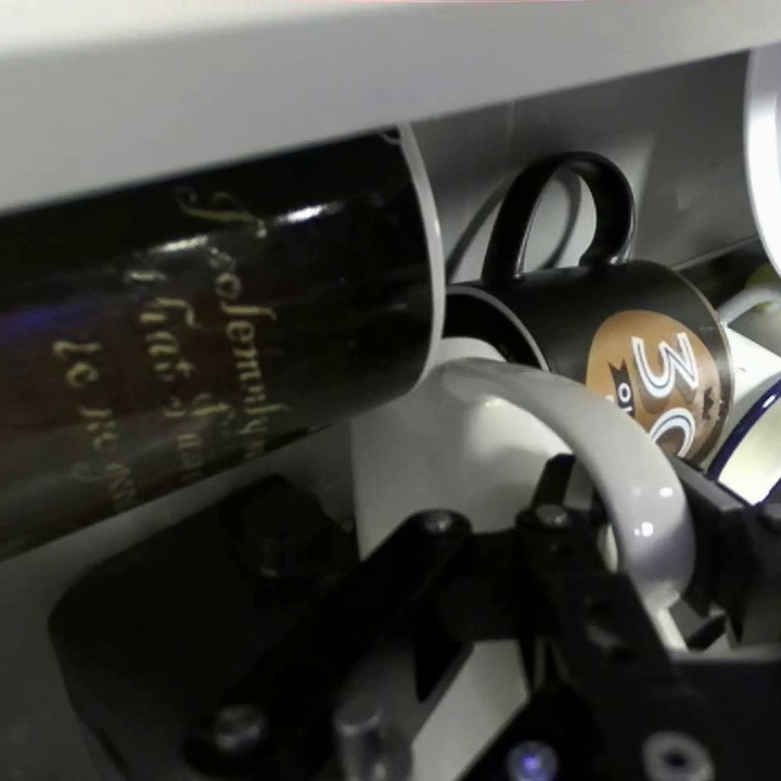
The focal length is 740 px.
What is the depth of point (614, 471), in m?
0.146
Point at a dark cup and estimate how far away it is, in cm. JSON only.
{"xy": [606, 321], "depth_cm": 23.3}
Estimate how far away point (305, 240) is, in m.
0.125
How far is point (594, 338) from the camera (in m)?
0.226
